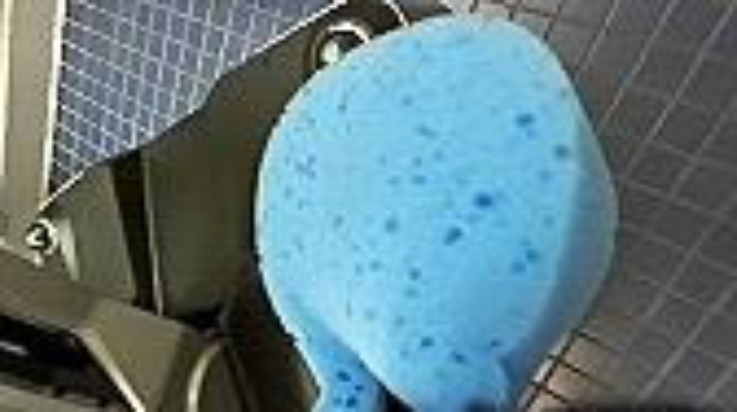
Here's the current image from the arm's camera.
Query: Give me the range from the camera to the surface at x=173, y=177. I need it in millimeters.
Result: 485mm
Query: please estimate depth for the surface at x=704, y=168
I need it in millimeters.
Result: 445mm
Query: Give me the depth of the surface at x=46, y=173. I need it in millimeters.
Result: 1048mm
